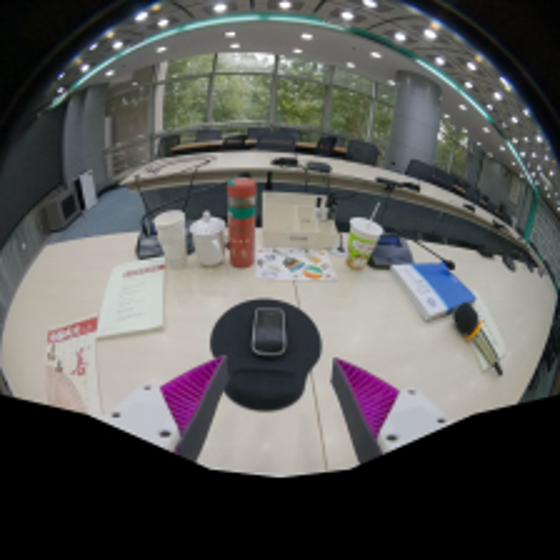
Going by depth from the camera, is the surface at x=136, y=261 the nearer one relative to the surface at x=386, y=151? yes
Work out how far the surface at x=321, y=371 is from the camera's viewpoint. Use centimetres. 36.4
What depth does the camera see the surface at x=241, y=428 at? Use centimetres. 27.4
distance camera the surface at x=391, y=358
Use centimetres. 38.5
